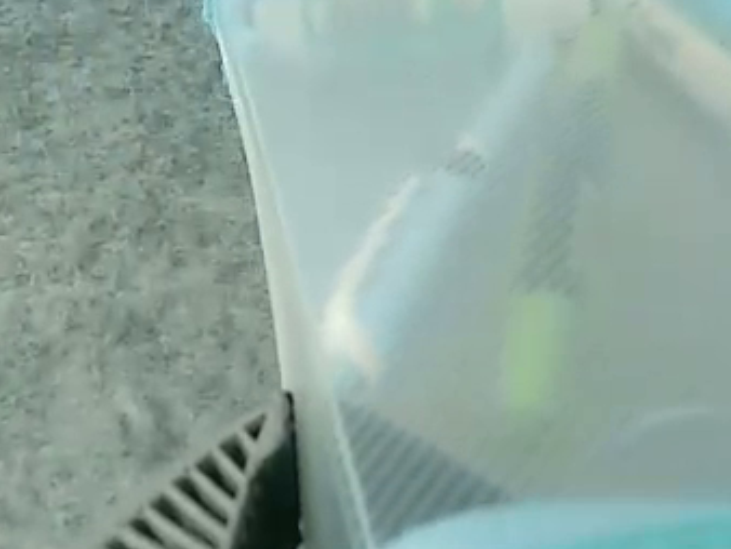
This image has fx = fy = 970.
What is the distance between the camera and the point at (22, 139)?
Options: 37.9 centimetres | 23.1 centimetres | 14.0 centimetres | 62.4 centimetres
23.1 centimetres

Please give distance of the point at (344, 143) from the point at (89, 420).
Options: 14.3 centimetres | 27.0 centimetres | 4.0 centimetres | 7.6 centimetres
7.6 centimetres

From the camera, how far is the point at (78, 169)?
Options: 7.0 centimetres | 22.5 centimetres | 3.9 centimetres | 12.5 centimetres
22.5 centimetres

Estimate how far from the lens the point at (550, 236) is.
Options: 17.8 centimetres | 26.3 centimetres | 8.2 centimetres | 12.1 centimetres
17.8 centimetres

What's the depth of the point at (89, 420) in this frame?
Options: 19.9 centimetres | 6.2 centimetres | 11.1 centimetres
19.9 centimetres

